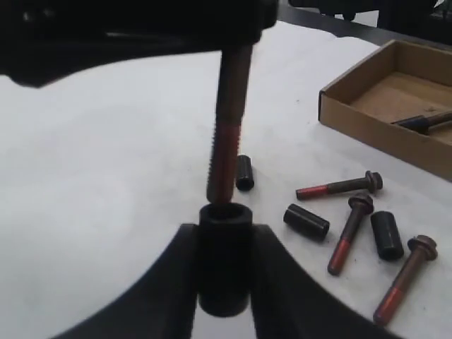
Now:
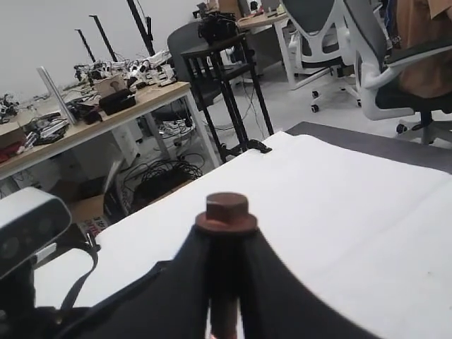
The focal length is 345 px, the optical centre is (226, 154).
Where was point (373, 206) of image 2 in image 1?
[265, 58]
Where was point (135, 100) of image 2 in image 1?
out of view
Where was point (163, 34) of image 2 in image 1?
out of view
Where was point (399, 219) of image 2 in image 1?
[284, 67]
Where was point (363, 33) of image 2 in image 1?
out of view
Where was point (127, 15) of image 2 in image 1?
out of view
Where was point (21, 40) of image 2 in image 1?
out of view
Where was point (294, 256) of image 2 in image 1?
[188, 93]
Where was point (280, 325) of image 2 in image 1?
on the gripper
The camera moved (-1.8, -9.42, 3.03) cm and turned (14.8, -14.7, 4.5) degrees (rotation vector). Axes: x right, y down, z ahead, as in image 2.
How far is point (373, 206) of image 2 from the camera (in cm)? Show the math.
Match in image 1: (265, 58)
Lens distortion: small
With the camera's turn undone = (265, 58) rotated by (-14.8, 14.7, -4.5) degrees = (352, 141)
Parallax in y = 141 - 206 = -65 px
Pixels from centre = 141 - 154 = -13 px
Depth = (focal length × move down - pixels from centre × move ahead) / parallax = (345 × (-9.42) - (-13) × 3.03) / (-65) = (-3249.9 - (-39.39)) / (-65) = -3210.51 / (-65) = 49.4 cm
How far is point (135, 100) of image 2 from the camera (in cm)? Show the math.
Match in image 1: out of view, so can't triangulate
Depth ≈ 185.7 cm
